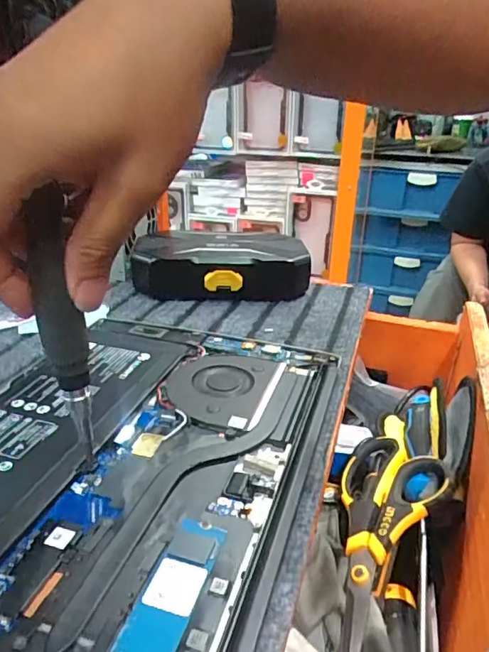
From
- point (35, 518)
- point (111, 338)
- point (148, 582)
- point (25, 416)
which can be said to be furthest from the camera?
point (111, 338)

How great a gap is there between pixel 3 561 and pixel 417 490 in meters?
0.293

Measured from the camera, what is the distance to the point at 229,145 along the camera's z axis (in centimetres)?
101.7

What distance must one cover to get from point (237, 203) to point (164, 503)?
3.014 ft

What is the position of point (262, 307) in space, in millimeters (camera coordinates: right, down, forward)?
(18, -18, 511)

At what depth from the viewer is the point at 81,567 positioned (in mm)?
213

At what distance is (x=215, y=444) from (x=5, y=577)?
12.2 cm

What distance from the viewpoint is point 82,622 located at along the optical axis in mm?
191

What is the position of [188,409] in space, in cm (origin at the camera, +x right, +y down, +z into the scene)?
(-3.5, 5.3, 31.7)

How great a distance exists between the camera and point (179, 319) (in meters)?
0.484

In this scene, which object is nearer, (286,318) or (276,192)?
(286,318)

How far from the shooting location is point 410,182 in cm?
202.8

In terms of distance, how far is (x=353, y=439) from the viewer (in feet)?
1.600

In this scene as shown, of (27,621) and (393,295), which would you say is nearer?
(27,621)

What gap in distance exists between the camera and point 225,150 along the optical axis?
1.039 meters

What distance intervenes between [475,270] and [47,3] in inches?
54.79

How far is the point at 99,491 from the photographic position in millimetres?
255

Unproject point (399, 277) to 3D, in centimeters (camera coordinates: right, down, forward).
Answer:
(69.1, -21.8, 225.7)

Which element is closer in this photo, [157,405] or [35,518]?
[35,518]

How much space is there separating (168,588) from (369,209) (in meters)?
1.980

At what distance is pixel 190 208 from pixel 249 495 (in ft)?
3.023

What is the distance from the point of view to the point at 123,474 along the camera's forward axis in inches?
10.52

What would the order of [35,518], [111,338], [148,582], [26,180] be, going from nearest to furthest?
[26,180], [148,582], [35,518], [111,338]
